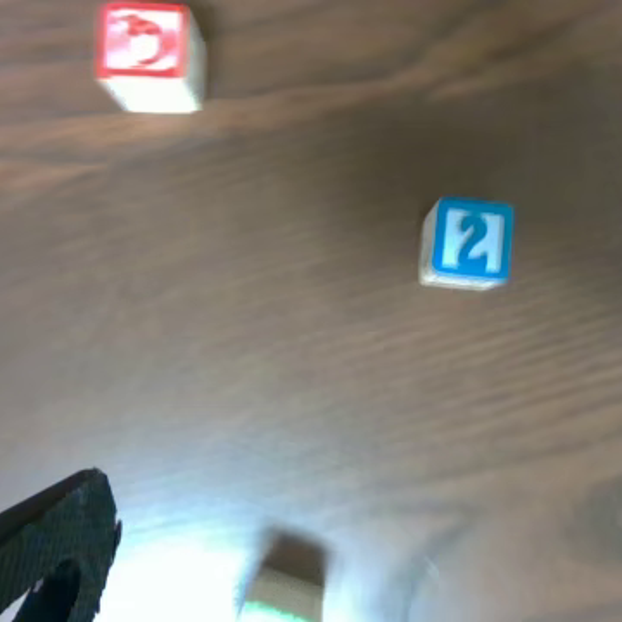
(1) Which direction and how far sideways to align the fingertips with the cube at (470, 225)?
Solution: right by 3.4 cm
(2) Vertical misalignment, gripper frame, to the cube at (470, 225): how much and which way?
Solution: up by 1.2 cm
(3) What's the camera's distance to the cube at (470, 225)?
Solution: 21.2 cm
